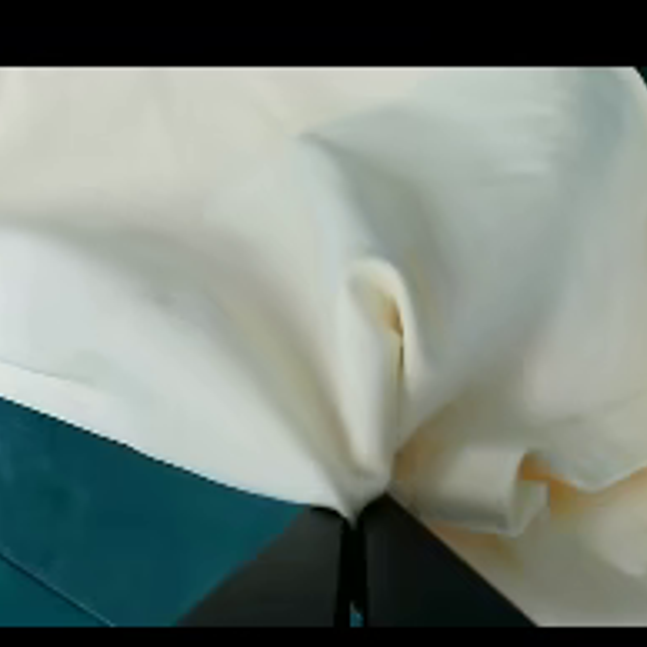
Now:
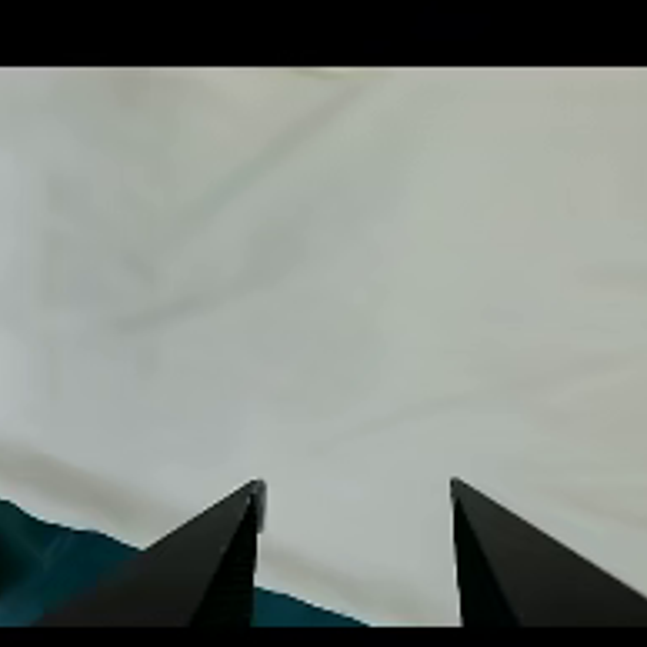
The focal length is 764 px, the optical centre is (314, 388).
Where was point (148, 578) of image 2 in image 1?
on the gripper
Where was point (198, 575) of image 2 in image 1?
on the gripper
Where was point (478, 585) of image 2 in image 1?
on the gripper
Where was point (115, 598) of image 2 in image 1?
on the gripper
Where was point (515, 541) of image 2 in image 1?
on the gripper
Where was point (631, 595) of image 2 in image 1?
on the gripper
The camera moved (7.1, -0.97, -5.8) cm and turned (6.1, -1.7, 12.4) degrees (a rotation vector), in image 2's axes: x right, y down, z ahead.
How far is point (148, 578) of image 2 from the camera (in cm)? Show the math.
Same point in image 1: it moves with the camera, so can't triangulate
Estimated depth ≈ 11.9 cm
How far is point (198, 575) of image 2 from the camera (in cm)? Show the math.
Same point in image 1: it moves with the camera, so can't triangulate
Estimated depth ≈ 12.3 cm
